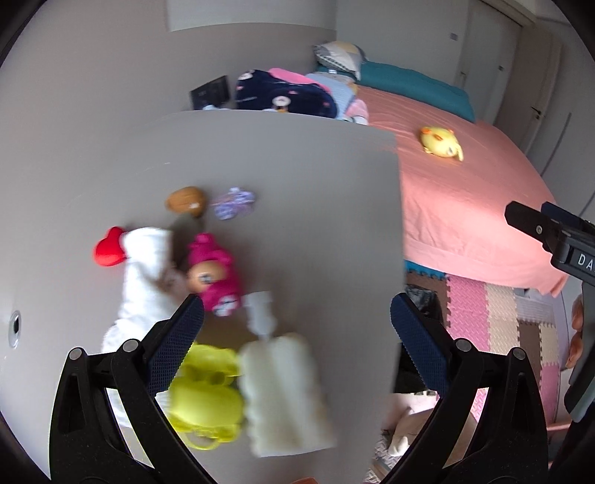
If tape were laid horizontally from the left edge of the picture, which would it reach using less tape, the blurred white wrapper or the red heart?
=> The red heart.
If this photo were rotated a quarter turn anticlockwise, which part would the red heart end up in, bottom or top?
=> Bottom.
If a banner gradually covered the image from the top down, which of the blurred white wrapper or the red heart would be hidden first?
=> The red heart.
If the photo were mistakenly rotated 180 degrees and then flipped left-to-right, which side of centre would the white cloth at pixel x=145, y=283 be on, right or left?
=> Left.
If the robot turns its camera a little to the left, does the white cloth at pixel x=145, y=283 move toward the middle of the view?
=> Yes.
